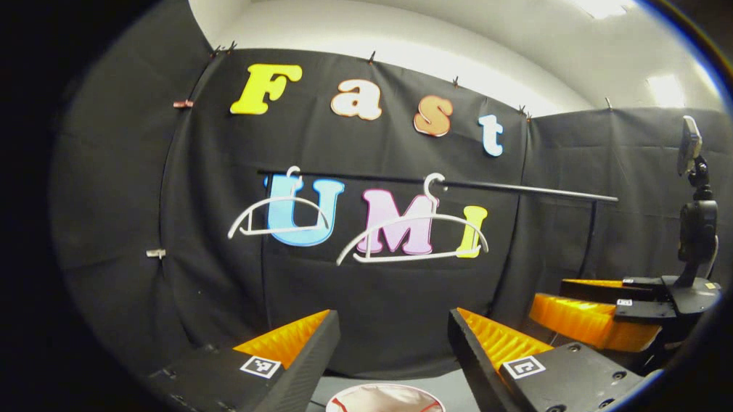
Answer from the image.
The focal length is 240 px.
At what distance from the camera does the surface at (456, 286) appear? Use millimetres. 1023 millimetres.
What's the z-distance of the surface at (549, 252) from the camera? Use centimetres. 79.7 centimetres.
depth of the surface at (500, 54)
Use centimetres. 131.0 centimetres.
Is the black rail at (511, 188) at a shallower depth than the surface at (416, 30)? Yes.
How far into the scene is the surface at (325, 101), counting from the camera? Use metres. 0.914 metres.
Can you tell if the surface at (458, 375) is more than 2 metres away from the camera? No.
